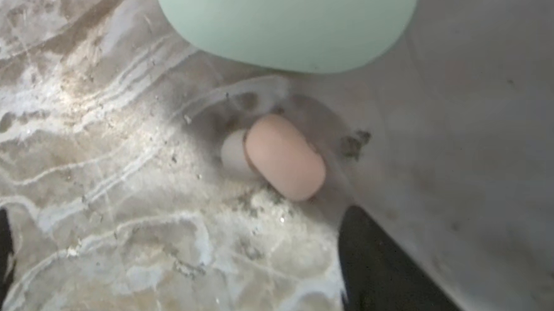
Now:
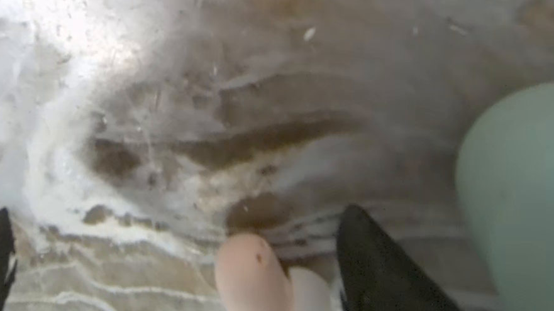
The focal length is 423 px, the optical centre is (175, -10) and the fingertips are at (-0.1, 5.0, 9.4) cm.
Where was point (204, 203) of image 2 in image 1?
[66, 83]
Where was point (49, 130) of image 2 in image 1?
out of view
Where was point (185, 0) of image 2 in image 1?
out of view
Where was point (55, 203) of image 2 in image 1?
out of view
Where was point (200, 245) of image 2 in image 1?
[71, 119]
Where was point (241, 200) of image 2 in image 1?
[87, 70]
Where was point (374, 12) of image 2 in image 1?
out of view
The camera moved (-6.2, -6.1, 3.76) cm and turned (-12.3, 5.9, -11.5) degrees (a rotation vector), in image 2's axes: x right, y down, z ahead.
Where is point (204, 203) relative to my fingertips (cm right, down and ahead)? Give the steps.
In image 1: (66, 83)
Lens distortion: small
Without the rotation = (66, 83) rotated by (12.3, -5.9, 11.5) degrees = (13, -35)
Shift in y = -35 - 203 = -238 px
Pixels from centre = -35 - (-10) = -25 px
Depth = (focal length × move down - pixels from centre × move ahead) / shift = (423 × (-6.1) - (-25) × 3.76) / (-238) = (-2580.3 - (-94)) / (-238) = -2486.3 / (-238) = 10.4 cm
Right of the camera ≈ 0.7 cm
Down from the camera ≈ 4.9 cm
From the fingertips = (right, down, depth) - fingertips = (0.7, 4.9, 10.4) - (-0.1, 5.0, 9.4) = (0.8, -0.1, 1.0) cm
If I closed now, would that point be between the fingertips? maybe
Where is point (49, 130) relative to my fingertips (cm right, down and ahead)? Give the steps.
In image 1: out of view, so can't triangulate
Estimated depth ≈ 11.7 cm
Right of the camera ≈ -3.5 cm
Down from the camera ≈ 3.6 cm
From the fingertips = (right, down, depth) - fingertips = (-3.5, 3.6, 11.7) - (-0.1, 5.0, 9.4) = (-3.4, -1.4, 2.3) cm
If I closed now, would that point be between the fingertips? no
